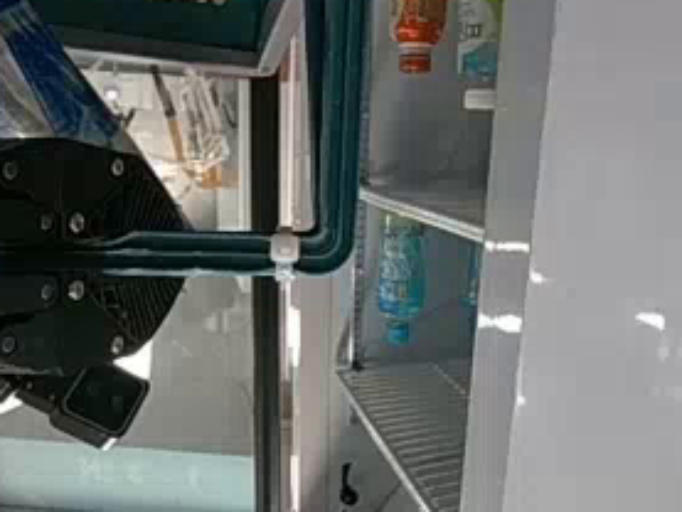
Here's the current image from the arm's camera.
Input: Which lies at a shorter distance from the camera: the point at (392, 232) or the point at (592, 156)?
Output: The point at (592, 156).
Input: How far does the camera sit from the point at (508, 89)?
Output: 27.4 cm.
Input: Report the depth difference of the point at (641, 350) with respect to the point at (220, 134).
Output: -48.1 cm.
